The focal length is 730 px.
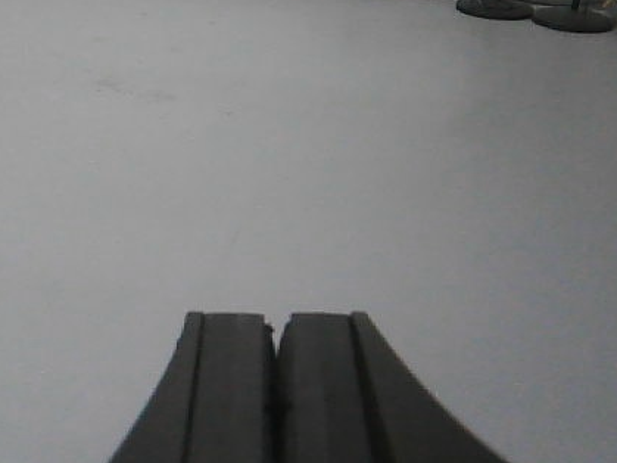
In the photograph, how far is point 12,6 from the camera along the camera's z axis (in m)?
3.308

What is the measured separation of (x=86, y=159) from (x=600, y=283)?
1.378 meters

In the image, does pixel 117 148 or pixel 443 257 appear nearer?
pixel 443 257

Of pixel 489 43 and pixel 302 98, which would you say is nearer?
pixel 302 98

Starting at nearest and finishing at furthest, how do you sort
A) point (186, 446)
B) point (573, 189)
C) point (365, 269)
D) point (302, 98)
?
1. point (186, 446)
2. point (365, 269)
3. point (573, 189)
4. point (302, 98)

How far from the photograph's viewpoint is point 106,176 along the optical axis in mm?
1965

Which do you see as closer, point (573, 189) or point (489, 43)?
point (573, 189)

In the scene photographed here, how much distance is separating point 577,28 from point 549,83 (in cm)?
81.8

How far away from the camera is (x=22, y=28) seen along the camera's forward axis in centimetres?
303.7

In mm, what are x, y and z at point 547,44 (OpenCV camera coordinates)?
(1055, -831, 3230)

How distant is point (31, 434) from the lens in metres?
1.210

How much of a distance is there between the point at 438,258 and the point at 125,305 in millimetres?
726

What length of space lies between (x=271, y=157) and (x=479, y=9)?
2.003 metres

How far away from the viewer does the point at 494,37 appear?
3.279 meters

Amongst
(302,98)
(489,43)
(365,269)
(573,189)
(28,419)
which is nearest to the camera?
(28,419)

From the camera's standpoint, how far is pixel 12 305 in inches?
58.13

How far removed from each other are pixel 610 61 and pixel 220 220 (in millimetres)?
2065

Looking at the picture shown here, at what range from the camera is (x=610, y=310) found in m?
1.612

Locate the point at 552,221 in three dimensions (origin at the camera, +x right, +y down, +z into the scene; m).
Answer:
(0.626, -0.027, 1.911)

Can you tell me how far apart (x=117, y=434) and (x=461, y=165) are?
4.328ft

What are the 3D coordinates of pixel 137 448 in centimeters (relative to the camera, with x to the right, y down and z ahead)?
(-2.6, 3.2, 11.1)

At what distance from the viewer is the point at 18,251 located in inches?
64.57

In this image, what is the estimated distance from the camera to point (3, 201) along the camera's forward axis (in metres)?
1.821
